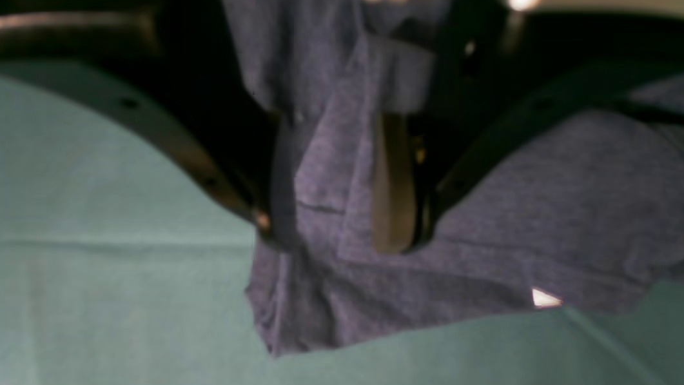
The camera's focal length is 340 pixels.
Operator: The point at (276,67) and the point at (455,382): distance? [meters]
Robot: 0.227 m
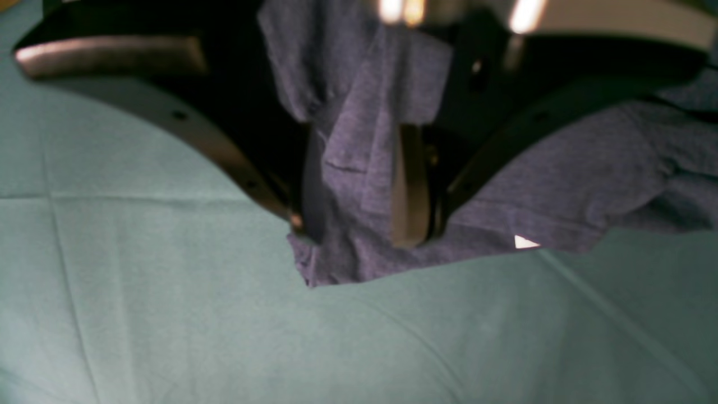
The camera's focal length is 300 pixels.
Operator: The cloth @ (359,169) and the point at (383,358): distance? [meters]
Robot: 0.182 m
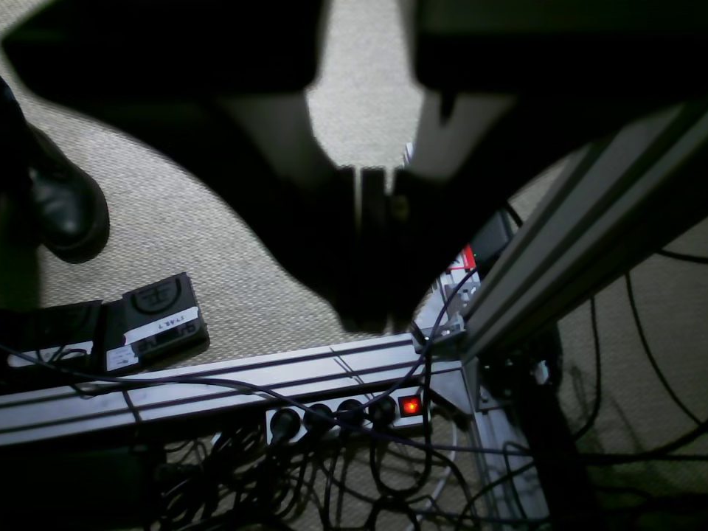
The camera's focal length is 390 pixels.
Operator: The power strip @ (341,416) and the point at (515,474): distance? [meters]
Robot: 0.225 m
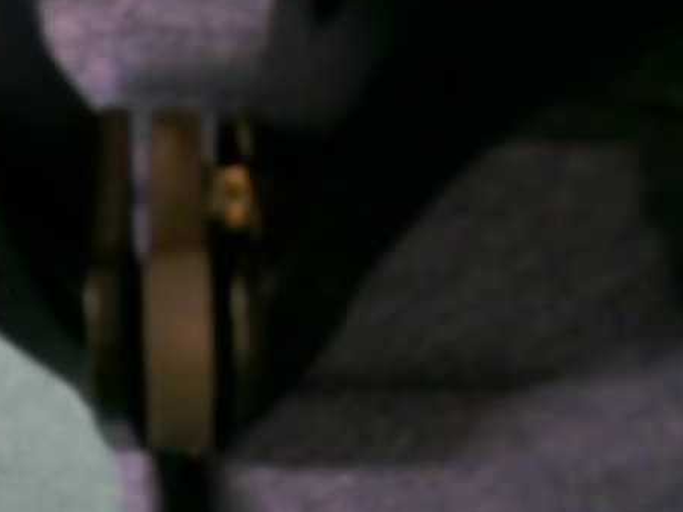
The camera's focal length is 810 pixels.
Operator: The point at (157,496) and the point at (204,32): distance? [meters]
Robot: 0.066 m
